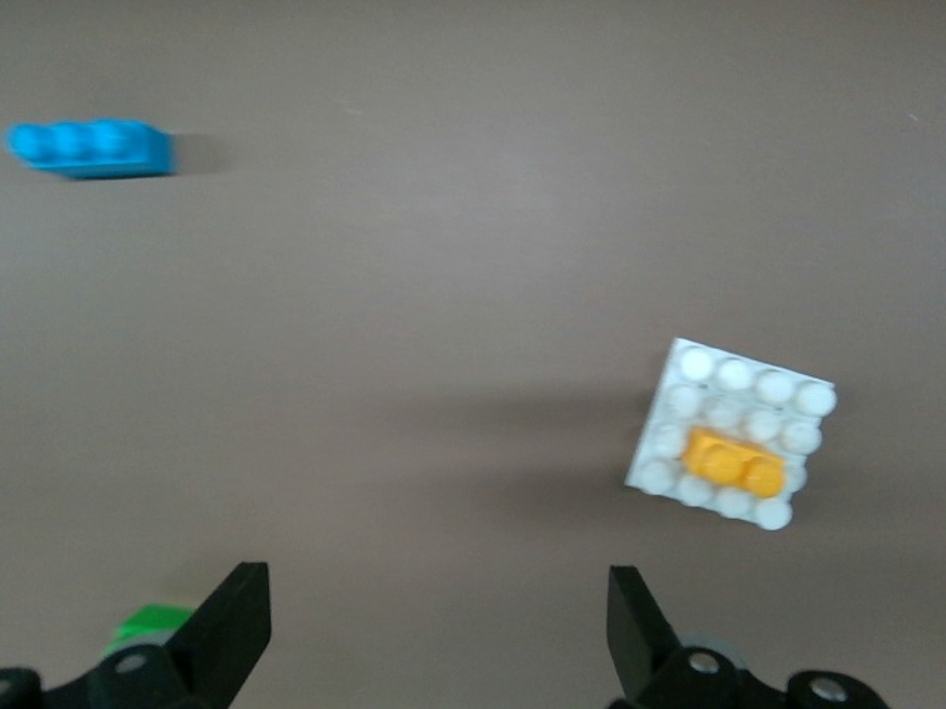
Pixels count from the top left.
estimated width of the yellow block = 3.4 cm
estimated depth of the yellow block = 42.0 cm
